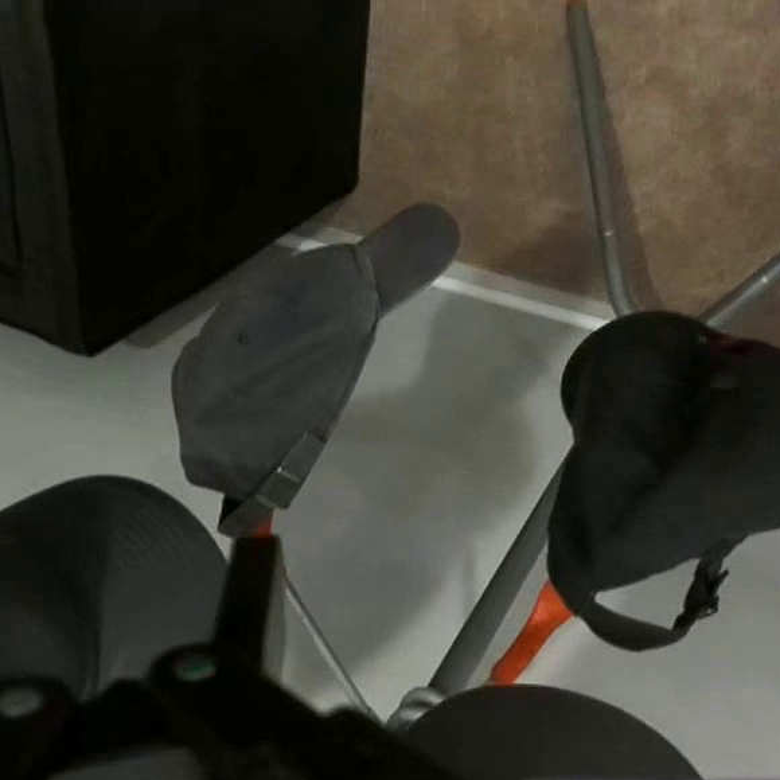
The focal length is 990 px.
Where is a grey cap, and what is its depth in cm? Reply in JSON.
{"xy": [273, 361], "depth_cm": 61.0}
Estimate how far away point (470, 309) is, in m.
1.639
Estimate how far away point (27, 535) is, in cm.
45.4
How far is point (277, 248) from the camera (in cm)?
178.6
